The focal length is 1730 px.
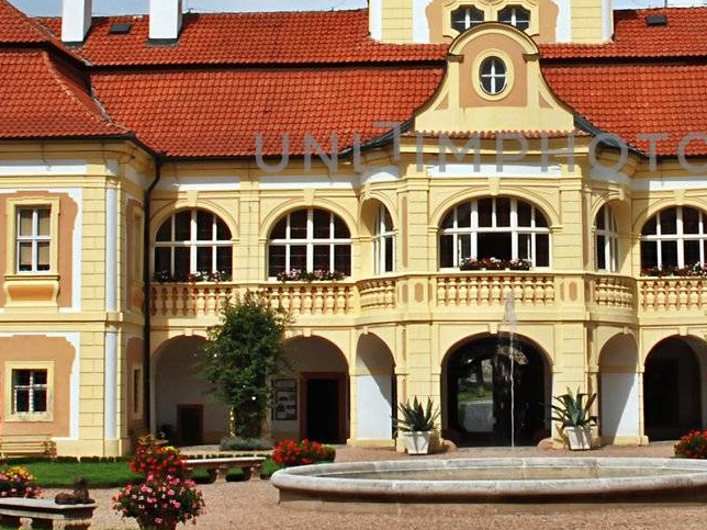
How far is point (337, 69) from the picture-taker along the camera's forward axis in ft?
126

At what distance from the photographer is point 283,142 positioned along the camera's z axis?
36.7m

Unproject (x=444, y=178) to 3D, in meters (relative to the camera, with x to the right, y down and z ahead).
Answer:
(1.77, -1.70, 34.00)

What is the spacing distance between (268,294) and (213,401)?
2537mm

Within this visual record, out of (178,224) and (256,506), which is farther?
(178,224)

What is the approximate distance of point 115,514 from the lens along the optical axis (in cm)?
2294

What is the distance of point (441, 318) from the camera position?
3350 cm

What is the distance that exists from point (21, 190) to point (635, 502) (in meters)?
16.9

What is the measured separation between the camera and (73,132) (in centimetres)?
3406

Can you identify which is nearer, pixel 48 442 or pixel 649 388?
pixel 48 442

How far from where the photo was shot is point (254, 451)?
33.0 meters

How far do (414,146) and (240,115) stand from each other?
209 inches

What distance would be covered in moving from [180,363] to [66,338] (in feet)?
13.5

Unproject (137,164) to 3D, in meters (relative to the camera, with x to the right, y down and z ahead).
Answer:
(-4.37, -2.07, 35.70)

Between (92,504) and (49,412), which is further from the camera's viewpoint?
(49,412)

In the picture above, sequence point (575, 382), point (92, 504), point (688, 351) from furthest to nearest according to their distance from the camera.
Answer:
point (688, 351) > point (575, 382) > point (92, 504)

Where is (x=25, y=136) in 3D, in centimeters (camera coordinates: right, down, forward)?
(-631, -250, 3408)

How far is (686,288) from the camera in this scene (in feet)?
116

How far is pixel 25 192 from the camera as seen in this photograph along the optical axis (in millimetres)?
34378

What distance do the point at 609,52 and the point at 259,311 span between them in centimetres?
993

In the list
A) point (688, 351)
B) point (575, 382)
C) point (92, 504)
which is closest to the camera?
point (92, 504)

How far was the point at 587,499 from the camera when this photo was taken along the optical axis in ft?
69.4

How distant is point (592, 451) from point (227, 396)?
744 centimetres
